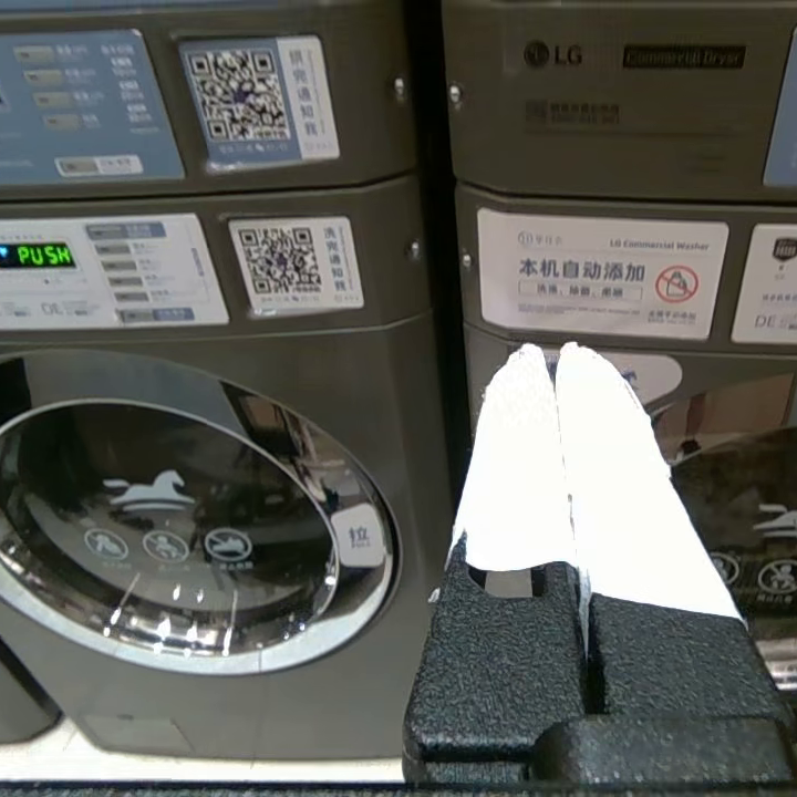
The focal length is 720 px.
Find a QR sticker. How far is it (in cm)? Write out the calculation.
Location: (231, 73)
Edges: (199, 103), (282, 89)
Size in the image = sqrt((282 - 199)^2 + (103 - 89)^2) = 84 px
Actual size: about 6.4 cm
Depth = focal length * actual size / size in the image = 720 * 6.4 / 84 = 54.9 cm
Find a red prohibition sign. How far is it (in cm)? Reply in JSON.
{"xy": [674, 283], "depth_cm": 58.9}
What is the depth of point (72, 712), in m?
1.15
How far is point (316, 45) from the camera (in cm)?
50.9
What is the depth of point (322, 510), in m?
0.82
